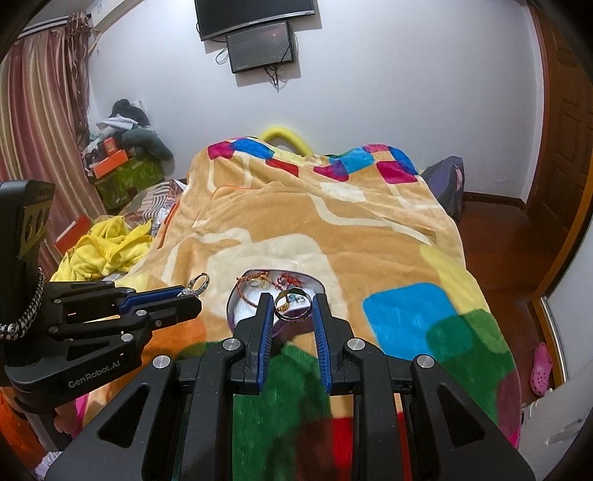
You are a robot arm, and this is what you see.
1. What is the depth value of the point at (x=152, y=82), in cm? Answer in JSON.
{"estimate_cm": 119.0}
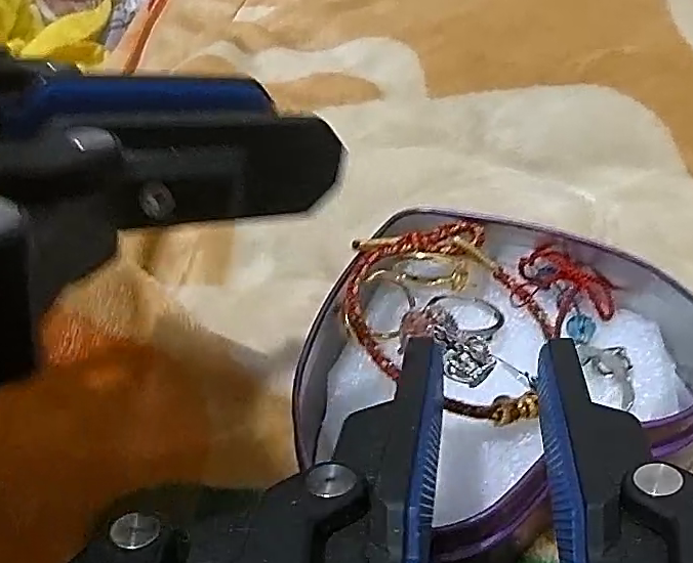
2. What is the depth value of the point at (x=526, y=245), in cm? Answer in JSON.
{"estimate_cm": 17.5}
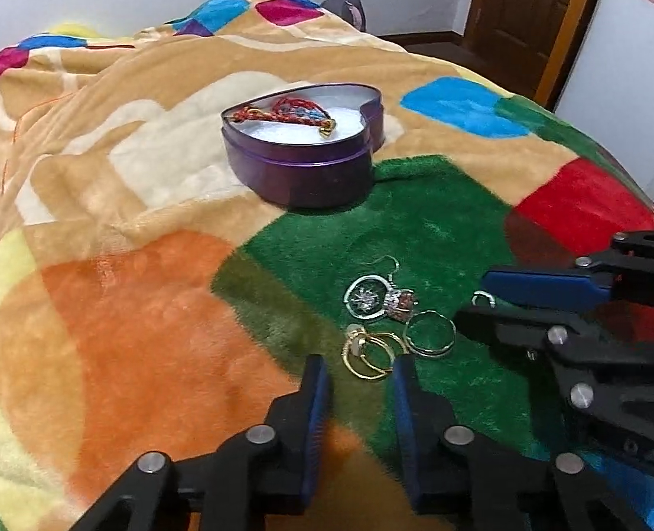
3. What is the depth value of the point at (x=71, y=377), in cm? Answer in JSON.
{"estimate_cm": 9.8}
